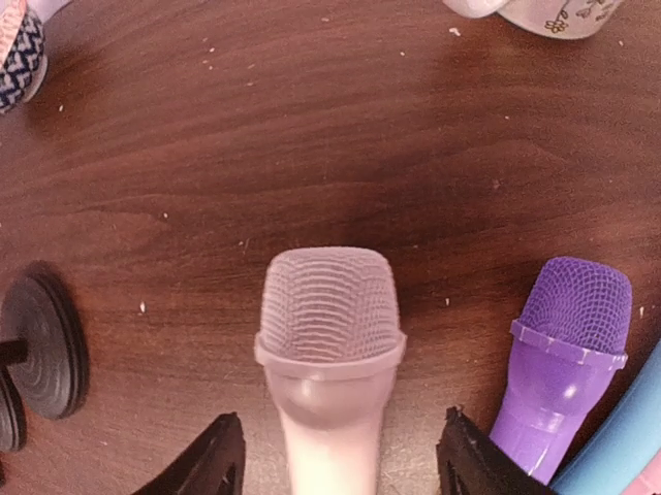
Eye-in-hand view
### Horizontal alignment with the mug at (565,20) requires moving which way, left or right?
Should be right.

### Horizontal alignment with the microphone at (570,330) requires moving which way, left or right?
Should be right.

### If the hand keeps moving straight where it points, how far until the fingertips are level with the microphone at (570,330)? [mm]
About 17 millimeters along the axis.

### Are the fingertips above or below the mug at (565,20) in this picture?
The fingertips appear below the mug at (565,20) in the picture.

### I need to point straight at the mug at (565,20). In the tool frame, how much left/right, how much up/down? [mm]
The gripper should go 108 millimeters to the right and 138 millimeters up.

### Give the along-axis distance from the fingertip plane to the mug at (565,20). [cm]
Something like 8.9 centimeters.

